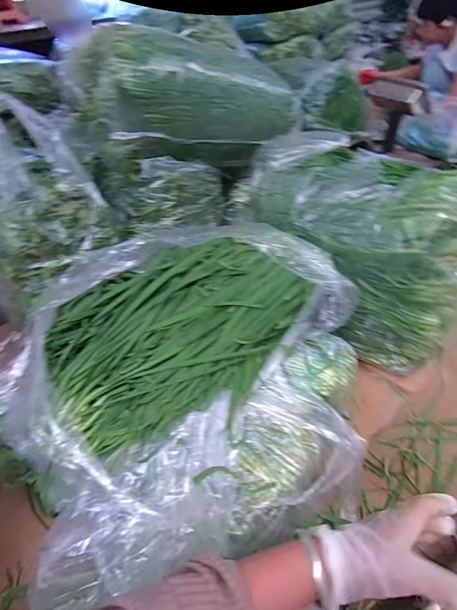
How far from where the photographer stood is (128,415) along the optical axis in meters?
0.529

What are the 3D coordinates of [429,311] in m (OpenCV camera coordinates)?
(0.402, 0.013, 0.680)

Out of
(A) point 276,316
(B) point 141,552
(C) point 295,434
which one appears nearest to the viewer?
(B) point 141,552

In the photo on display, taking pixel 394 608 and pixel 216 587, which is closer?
pixel 216 587

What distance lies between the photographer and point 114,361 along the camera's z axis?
55.4 centimetres

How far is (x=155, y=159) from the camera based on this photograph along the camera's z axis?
82.2 cm

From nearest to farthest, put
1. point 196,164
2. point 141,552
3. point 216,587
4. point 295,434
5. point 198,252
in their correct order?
1. point 216,587
2. point 141,552
3. point 295,434
4. point 198,252
5. point 196,164

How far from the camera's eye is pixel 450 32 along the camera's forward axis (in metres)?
1.684

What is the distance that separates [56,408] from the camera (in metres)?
0.509

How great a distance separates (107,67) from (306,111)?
1443 mm

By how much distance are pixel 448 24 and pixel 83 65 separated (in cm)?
187.8

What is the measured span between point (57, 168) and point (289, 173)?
20.96 inches

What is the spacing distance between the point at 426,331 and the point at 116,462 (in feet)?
2.114

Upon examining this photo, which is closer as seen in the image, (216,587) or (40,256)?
(216,587)

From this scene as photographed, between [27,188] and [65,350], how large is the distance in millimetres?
390

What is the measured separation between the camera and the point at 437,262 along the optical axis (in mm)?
620

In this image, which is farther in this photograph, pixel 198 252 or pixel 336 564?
pixel 198 252

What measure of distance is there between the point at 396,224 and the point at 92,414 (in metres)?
0.631

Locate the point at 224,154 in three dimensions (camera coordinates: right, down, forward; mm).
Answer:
(-11, -404, 911)

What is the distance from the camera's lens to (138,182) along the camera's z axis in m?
0.832

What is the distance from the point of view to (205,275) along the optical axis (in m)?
0.633

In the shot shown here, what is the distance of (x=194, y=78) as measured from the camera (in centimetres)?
77.2

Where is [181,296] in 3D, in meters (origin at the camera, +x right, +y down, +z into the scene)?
(-0.084, -0.015, 0.601)
